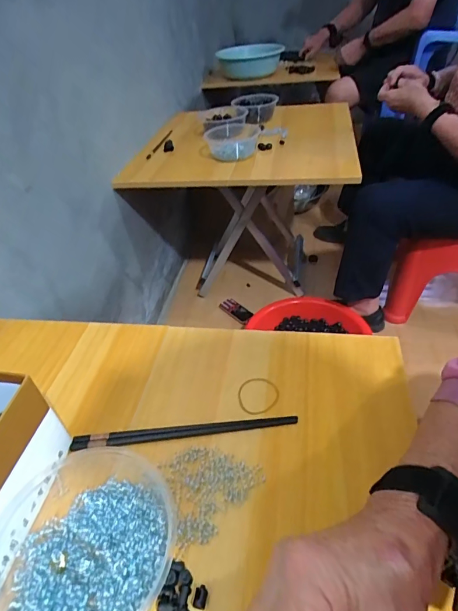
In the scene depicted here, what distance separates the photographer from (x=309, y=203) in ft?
5.842

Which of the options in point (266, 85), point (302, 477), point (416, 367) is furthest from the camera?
point (266, 85)

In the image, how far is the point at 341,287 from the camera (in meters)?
1.070

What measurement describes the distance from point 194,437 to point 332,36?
196.2 cm

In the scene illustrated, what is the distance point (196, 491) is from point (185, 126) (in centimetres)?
113.3

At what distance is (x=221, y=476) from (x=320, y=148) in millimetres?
1030

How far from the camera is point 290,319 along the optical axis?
45.56 inches

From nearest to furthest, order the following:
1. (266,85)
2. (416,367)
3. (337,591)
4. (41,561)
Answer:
(337,591) → (41,561) → (416,367) → (266,85)

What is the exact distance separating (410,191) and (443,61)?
3.612 feet

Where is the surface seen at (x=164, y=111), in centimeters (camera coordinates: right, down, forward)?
(-23.6, -70.7, 140.6)

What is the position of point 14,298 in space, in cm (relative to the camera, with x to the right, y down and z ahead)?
(-36.9, -1.2, 66.3)

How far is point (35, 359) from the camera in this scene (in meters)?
0.524

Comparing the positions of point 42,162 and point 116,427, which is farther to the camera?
point 42,162

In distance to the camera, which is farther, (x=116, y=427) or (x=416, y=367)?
(x=416, y=367)

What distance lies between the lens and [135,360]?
1.634ft

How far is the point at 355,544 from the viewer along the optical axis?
0.724 feet

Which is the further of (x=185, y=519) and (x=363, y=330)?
(x=363, y=330)

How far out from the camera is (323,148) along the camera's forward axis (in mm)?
1142

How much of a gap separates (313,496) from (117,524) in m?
0.172

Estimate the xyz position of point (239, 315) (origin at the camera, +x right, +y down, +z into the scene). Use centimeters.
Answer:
(3.6, 3.4, 134.6)

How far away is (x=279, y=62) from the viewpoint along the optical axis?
1831 mm

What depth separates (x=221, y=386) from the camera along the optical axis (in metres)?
0.451

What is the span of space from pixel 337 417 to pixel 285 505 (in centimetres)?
10.7
